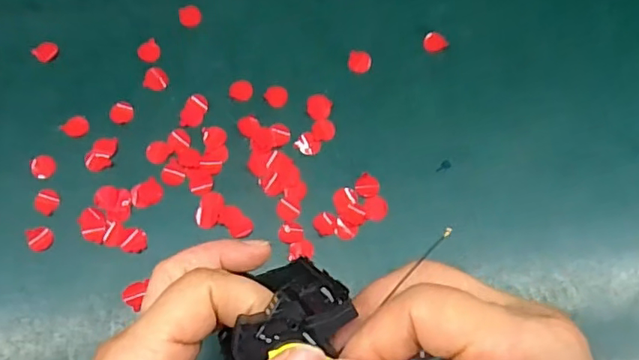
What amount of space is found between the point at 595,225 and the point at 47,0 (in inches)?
16.80

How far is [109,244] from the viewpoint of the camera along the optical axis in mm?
338

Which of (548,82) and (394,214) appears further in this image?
(548,82)

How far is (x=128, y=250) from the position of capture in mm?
338

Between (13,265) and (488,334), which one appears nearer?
(488,334)

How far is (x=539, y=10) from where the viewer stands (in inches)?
16.84

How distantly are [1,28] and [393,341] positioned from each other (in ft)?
1.218

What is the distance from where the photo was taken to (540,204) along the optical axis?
14.79 inches

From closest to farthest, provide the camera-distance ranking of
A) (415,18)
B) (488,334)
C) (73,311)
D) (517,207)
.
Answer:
(488,334) → (73,311) → (517,207) → (415,18)

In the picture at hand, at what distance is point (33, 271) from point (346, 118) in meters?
0.232

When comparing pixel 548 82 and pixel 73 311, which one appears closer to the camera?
pixel 73 311

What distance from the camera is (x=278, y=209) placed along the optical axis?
35.5cm

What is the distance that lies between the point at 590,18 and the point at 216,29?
284 millimetres

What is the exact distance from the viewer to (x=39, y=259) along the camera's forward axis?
13.07 inches

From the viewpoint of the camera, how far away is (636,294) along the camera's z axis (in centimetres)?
35.4

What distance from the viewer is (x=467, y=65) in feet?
1.335

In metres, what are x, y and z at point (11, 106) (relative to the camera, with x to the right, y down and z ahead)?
(-0.222, -0.053, 0.369)

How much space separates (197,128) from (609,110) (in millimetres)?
294

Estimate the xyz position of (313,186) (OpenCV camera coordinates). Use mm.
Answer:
(-5, 4, 362)

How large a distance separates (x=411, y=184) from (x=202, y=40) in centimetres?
18.6

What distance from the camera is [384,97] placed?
39.0 centimetres

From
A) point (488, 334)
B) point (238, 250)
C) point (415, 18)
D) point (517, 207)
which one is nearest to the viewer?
point (488, 334)

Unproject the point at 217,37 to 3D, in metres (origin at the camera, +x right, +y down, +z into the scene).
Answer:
(-0.077, -0.107, 0.397)
